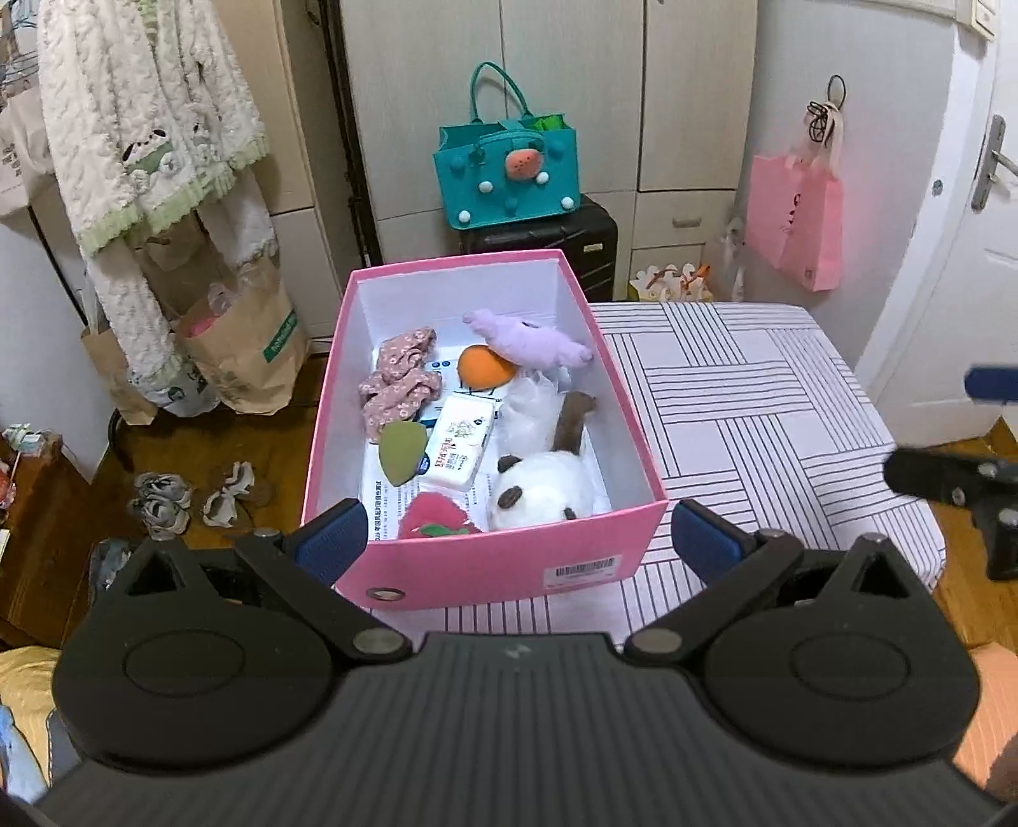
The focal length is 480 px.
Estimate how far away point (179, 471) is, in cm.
113.9
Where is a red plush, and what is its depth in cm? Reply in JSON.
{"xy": [432, 521], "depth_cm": 29.8}
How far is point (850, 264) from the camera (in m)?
0.809
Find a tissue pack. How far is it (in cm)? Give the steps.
Position in the image: (459, 448)
Edges: (431, 435), (484, 451)
Size in the image = √((484 - 431)² + (451 - 435)²) = 55 px
True size ≈ 4.5 cm
Distance = focal length · true size / size in the image = 480 · 4.5 / 55 = 39.3 cm
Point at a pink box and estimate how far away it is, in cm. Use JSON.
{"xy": [509, 565], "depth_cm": 25.4}
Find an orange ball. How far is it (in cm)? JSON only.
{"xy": [483, 368], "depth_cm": 40.2}
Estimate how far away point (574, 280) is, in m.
0.393
